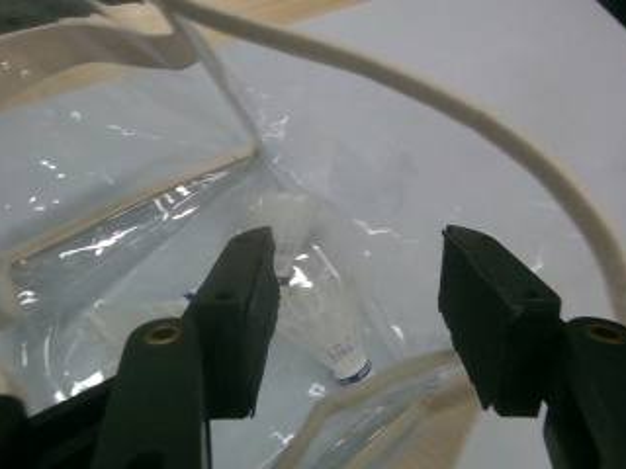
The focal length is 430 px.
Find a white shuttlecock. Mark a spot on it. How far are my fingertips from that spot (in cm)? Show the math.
Where the fingertips would meet: pixel (353, 262), depth ≈ 11.4 cm
White shuttlecock: pixel (284, 210), depth ≈ 34.0 cm
Ahead = object depth − fingertip depth = 34.0 − 11.4 = 22.6 cm
Right of the fingertips ≈ -3.6 cm
Down from the fingertips ≈ -2.7 cm
Total distance = √(ahead² + right² + down²) = √(22.6² + (-3.6)² + (-2.7)²) = 23.0 cm
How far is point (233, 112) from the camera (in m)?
0.368
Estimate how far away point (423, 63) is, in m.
0.448
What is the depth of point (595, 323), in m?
0.070
